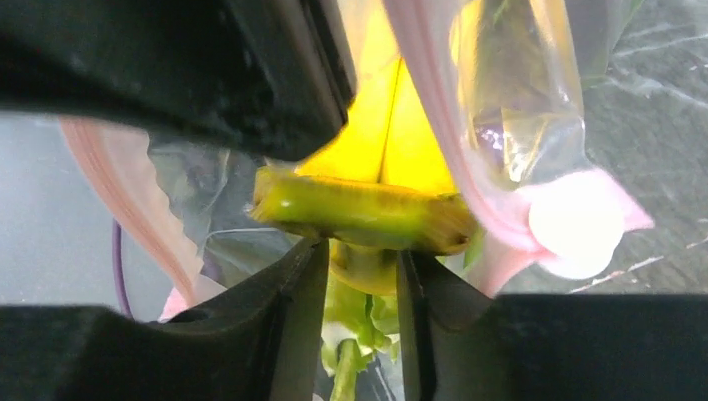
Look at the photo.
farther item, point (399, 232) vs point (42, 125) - Point (42, 125)
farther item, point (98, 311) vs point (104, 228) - Point (104, 228)
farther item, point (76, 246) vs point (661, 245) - Point (76, 246)
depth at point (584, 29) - 303 mm
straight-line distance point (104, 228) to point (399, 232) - 378 mm
